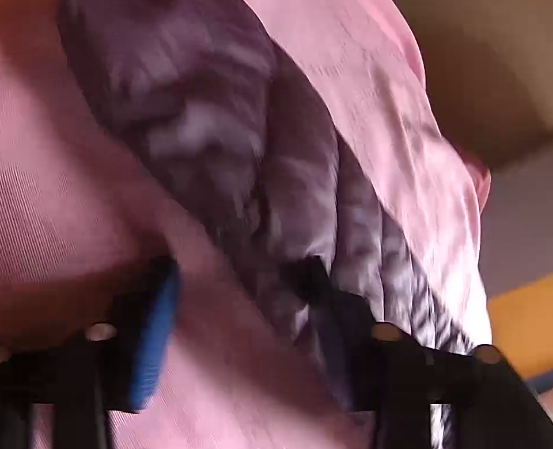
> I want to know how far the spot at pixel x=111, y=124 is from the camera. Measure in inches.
4.3 in
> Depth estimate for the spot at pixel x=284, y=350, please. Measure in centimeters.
16.0 cm
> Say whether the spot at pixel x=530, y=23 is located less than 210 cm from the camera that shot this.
Yes
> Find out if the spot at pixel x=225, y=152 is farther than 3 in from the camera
Yes
